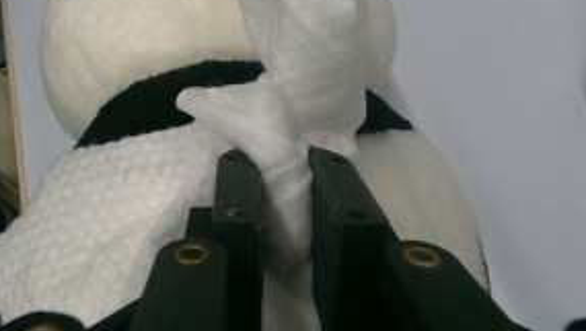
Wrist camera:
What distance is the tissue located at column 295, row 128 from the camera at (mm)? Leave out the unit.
114
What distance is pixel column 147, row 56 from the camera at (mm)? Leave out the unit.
152
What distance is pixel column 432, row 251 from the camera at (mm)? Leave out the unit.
75
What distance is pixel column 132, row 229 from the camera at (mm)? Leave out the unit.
99
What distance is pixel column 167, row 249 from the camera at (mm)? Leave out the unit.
70
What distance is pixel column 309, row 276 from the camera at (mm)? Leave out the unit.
96
